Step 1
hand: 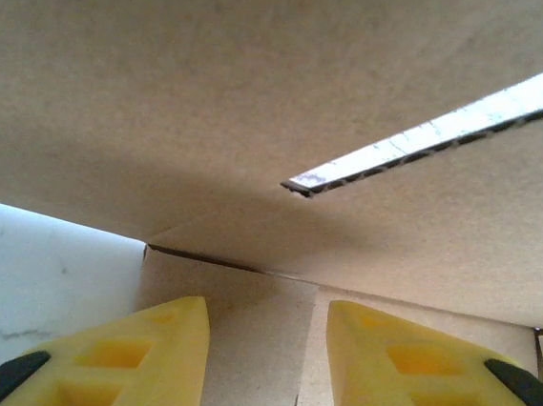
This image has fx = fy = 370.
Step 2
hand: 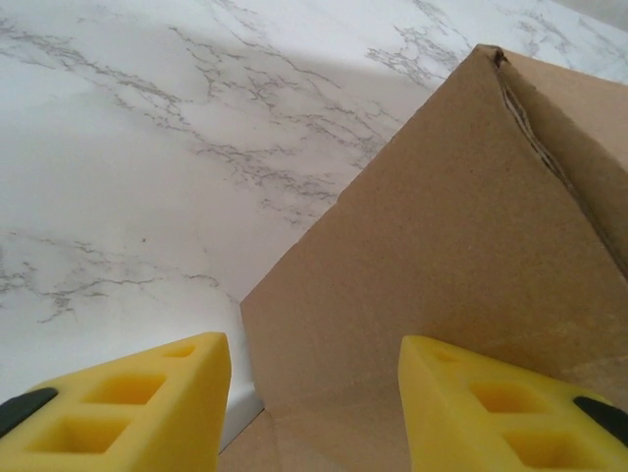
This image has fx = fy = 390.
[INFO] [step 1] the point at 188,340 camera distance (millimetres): 75
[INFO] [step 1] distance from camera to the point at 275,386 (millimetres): 114
